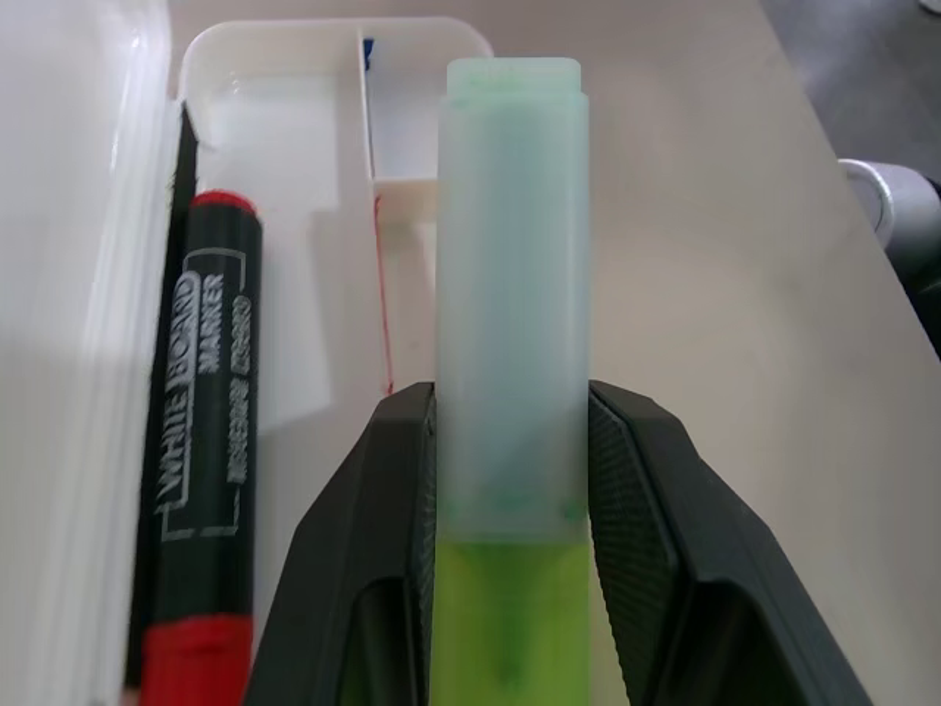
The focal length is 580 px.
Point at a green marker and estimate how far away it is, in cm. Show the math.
Pixel: (510, 278)
Endpoints: (437, 381), (588, 381)
Apparent size = 588 - 437 = 151 px
Real size ≈ 2.4 cm
Distance = focal length × real size / apparent size = 580 × 2.4 / 151 = 9.2 cm
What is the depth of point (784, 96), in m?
0.19
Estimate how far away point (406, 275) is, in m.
0.14
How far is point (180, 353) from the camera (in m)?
0.12
